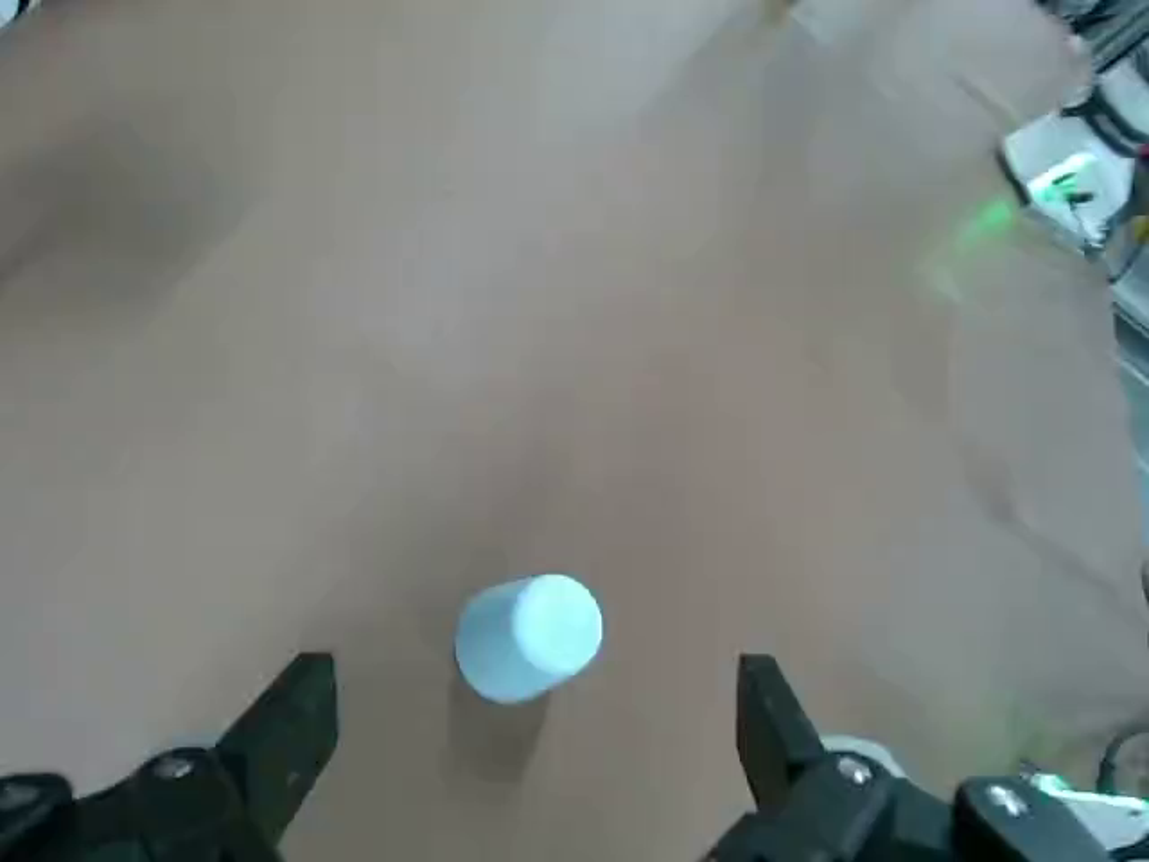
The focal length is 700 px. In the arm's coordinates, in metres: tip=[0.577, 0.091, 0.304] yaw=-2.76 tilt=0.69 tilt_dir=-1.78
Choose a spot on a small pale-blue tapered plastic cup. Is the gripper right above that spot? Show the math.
Small pale-blue tapered plastic cup: pixel (528, 634)
Where the gripper would land: (357, 724)
Error right in the image: about 0.077 m
Error up in the image: about 0.046 m
Image right, in the arm's axes = (cos(yaw), sin(yaw)) = (cos(-2.76), sin(-2.76)) = (-0.928, -0.372)
Image up, in the arm's axes = (-sin(yaw), cos(yaw)) = (0.372, -0.928)
Move = error right * image right + error up * image up = 0.077 * (-0.928, -0.372) + 0.046 * (0.372, -0.928) = (-0.054, -0.071) m
Goal = tip + move = (0.577, 0.091) + (-0.054, -0.071) = (0.523, 0.020) m
Distance to move = sqrt((-0.054)^2 + (-0.071)^2) = 0.089 m
Lined up (within 0.02 m)? 0.089 >= 0.02, so no
